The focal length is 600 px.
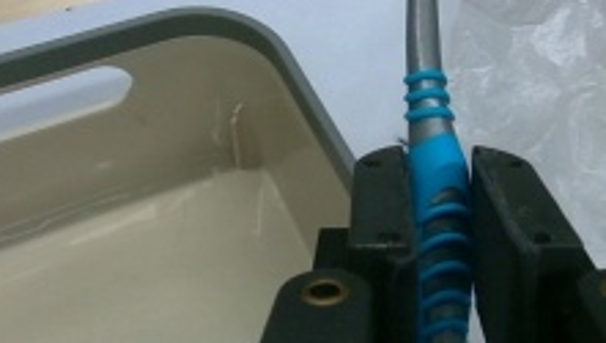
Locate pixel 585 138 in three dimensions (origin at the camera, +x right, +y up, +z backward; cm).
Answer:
(10.0, 1.2, -19.8)

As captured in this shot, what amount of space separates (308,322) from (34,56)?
0.632ft

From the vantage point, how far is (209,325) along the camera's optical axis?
25.5cm

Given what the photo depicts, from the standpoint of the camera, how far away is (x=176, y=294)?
262 millimetres

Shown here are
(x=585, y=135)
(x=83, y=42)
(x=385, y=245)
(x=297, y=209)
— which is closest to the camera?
(x=385, y=245)

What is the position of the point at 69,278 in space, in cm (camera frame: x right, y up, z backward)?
(-9.7, -4.5, -26.8)

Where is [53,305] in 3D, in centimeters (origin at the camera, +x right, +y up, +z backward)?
(-10.1, -5.5, -26.2)

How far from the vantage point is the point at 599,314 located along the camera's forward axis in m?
0.06

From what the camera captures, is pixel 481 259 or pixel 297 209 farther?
pixel 297 209

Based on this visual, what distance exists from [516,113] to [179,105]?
0.463 feet

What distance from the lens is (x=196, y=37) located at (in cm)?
23.9

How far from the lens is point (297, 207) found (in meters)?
0.27

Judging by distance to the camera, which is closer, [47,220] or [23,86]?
[23,86]

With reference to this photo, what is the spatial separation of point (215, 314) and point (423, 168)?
175 mm

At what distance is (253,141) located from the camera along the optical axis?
282mm

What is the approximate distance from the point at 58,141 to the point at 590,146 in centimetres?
20.6

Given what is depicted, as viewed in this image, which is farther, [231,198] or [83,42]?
[231,198]

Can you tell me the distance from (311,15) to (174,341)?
20.2 centimetres

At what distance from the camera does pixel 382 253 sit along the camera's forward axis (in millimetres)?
75

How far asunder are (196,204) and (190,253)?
0.081 feet

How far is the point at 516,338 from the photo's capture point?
0.07m

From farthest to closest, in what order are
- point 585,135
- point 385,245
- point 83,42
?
point 83,42 → point 585,135 → point 385,245

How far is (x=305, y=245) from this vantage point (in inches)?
10.70
